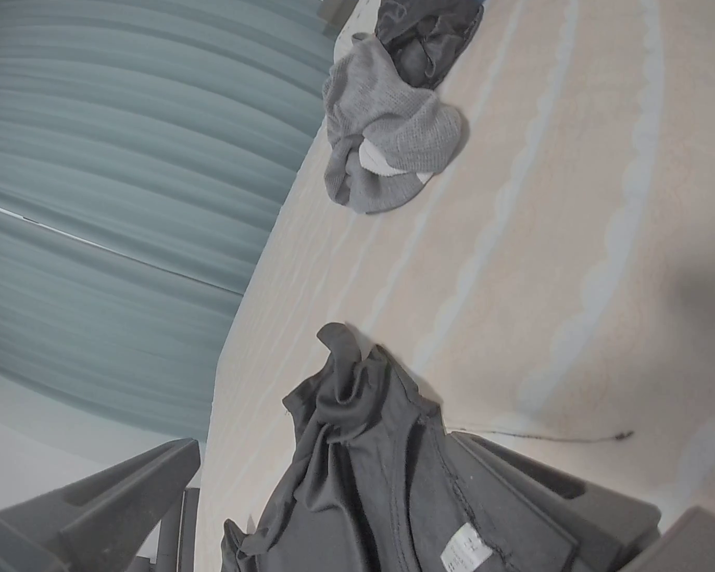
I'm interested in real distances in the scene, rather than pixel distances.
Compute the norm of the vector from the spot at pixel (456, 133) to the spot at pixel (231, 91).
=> The distance is about 137.9 cm.
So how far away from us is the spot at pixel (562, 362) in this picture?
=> Roughly 10.9 cm.
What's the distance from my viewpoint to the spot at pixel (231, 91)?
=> That's 107.6 cm.
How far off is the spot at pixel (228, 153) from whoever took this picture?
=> I'd say 120.0 cm.
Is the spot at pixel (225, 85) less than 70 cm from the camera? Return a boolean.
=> false
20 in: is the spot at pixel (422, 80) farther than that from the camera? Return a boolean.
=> false
